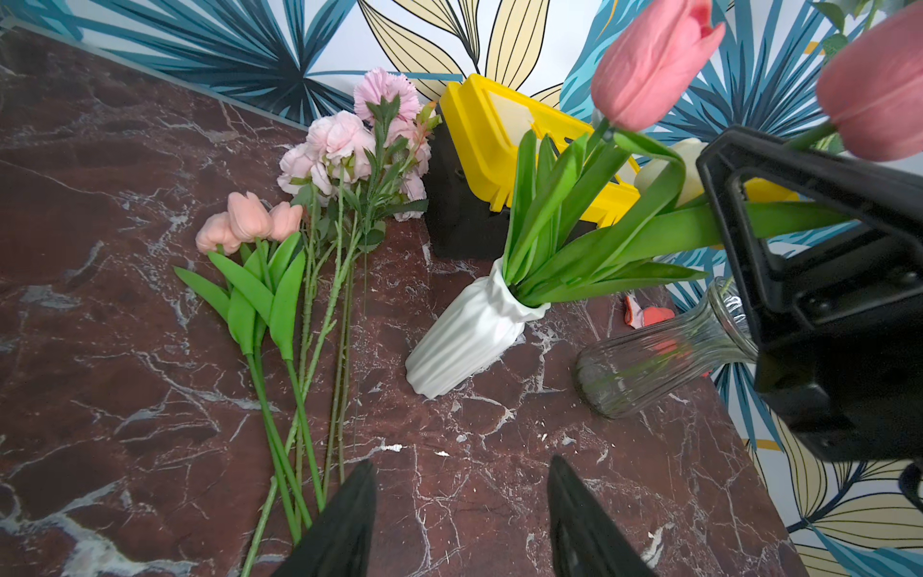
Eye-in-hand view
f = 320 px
<question>Right or left: which way to slide the gripper toward the white vase?
A: right B: left</question>
<answer>A</answer>
<question>Robot self-check: advance 30 cm in gripper direction; still short of the white vase?
A: No B: Yes</question>
<answer>A</answer>
